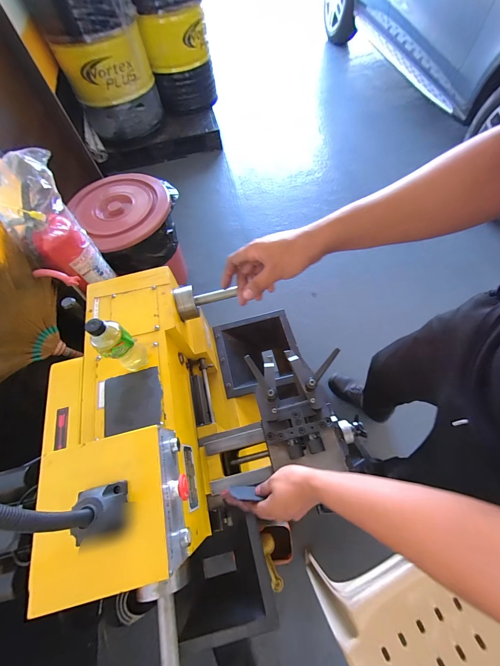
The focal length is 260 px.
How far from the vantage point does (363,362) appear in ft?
4.404

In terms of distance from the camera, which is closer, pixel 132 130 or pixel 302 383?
pixel 302 383

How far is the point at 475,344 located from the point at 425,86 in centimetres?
225.7

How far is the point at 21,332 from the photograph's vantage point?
846mm

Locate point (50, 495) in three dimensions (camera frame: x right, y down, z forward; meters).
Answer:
(-0.299, 0.243, 0.396)

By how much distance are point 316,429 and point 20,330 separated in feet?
3.077

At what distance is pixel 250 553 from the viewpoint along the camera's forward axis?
2.675 feet

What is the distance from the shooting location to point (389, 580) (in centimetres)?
63.6

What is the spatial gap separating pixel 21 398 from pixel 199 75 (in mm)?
2607

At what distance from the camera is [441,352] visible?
0.549 metres

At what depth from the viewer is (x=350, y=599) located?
2.008ft

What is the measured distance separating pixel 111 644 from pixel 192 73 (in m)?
3.307

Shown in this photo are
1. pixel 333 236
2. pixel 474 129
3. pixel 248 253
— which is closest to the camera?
pixel 333 236

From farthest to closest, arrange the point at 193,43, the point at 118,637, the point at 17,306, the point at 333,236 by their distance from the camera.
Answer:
the point at 193,43
the point at 118,637
the point at 17,306
the point at 333,236

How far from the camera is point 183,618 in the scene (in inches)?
27.42

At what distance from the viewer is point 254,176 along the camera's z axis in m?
1.997

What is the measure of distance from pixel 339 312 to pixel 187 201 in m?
1.306

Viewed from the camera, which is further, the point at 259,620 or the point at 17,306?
the point at 17,306

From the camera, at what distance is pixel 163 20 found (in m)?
1.882

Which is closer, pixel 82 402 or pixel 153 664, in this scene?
pixel 82 402

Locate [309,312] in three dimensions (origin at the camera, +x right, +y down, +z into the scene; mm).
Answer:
(305, -104, 1365)

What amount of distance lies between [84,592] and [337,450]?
0.474 metres

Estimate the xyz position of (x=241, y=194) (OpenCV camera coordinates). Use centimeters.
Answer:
(-6.4, -100.3, 191.3)
